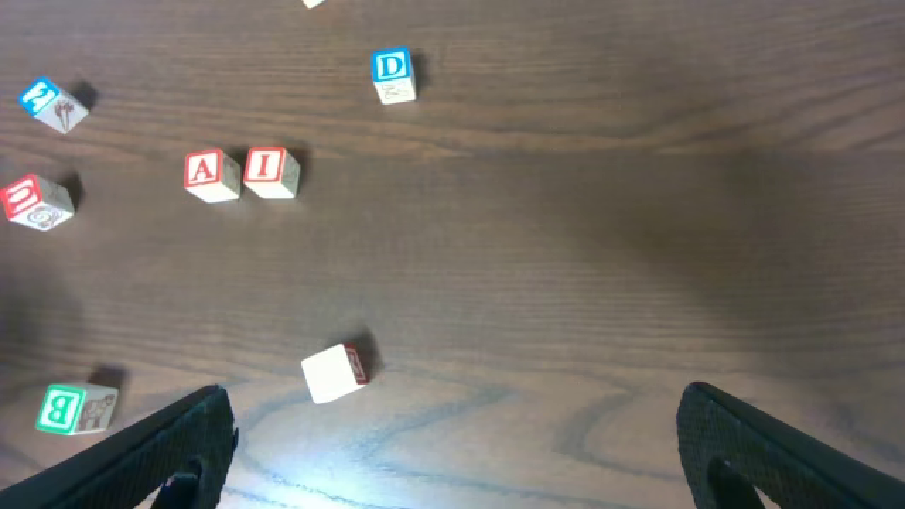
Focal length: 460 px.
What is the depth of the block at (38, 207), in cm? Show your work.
Actual size ≈ 4.3 cm
Endpoints: (23, 179), (50, 228)
Size in the image = √((50 - 23)² + (228 - 179)²) = 56 px
Depth = focal length · actual size / size in the image = 460 · 4.3 / 56 = 35.3 cm
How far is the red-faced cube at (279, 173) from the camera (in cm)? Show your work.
Actual size ≈ 4.0 cm
Endpoints: (245, 173), (299, 173)
Size in the image = 299 - 245 = 54 px
Depth = focal length · actual size / size in the image = 460 · 4.0 / 54 = 34.1 cm
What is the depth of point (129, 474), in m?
0.070
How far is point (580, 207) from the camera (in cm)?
34.7
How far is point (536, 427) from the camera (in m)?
0.309
